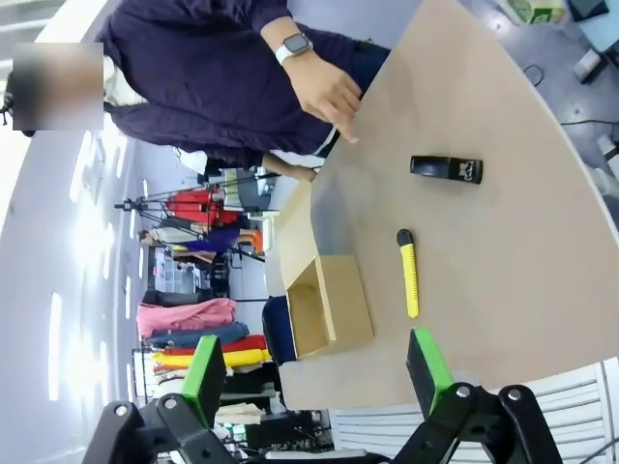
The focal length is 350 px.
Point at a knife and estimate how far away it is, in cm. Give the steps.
Pixel: (408, 274)
Endpoints: (403, 229), (416, 317)
Apparent size = √((416 − 403)² + (317 − 229)²) = 89 px
Actual size ≈ 14.6 cm
Depth = focal length × actual size ÷ apparent size = 350 × 14.6 ÷ 89 = 57.4 cm
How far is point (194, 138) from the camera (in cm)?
83.0
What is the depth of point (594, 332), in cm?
26.6
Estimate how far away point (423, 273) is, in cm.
53.9
